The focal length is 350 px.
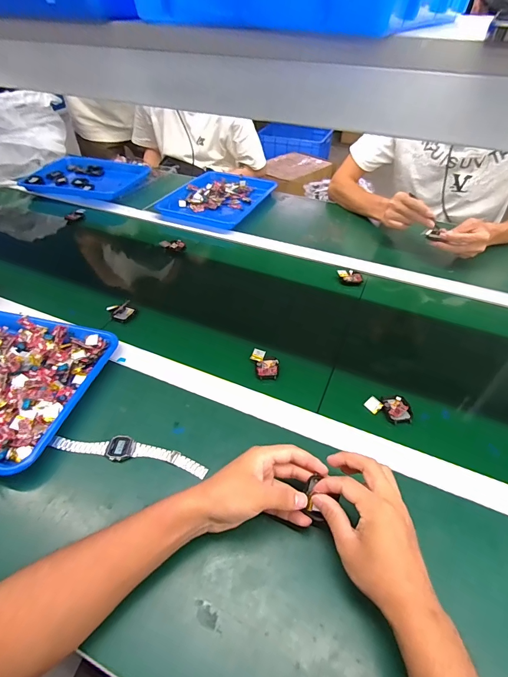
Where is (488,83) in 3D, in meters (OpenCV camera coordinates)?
(0.144, -0.157, 0.213)

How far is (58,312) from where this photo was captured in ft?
6.351

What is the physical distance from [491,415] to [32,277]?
6.168ft

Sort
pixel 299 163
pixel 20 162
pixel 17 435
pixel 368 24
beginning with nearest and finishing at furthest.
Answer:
1. pixel 368 24
2. pixel 17 435
3. pixel 20 162
4. pixel 299 163

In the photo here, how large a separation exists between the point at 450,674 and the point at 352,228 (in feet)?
2.725

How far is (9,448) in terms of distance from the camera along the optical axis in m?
0.439

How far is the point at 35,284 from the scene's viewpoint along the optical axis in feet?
5.562

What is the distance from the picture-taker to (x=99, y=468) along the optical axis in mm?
436

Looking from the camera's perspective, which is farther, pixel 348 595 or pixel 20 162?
pixel 20 162

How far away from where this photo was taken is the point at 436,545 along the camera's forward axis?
1.308 feet

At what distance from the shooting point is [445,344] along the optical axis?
3.838 feet

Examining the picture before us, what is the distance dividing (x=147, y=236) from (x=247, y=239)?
0.818 metres

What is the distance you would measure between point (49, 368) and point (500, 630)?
63.0 cm

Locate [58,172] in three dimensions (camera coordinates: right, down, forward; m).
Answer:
(-0.584, -0.496, 1.038)

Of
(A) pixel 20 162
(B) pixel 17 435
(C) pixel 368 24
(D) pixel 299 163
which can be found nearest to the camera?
(C) pixel 368 24

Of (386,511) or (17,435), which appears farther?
(17,435)

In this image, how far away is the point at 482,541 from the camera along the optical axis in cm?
38.9

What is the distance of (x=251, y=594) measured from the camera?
1.157ft

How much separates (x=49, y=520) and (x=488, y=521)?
19.83 inches

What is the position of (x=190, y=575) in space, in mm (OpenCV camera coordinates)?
(-67, 248, 363)

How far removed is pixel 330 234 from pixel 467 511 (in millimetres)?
651

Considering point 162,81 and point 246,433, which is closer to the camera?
point 162,81

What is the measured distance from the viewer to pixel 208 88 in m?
0.282
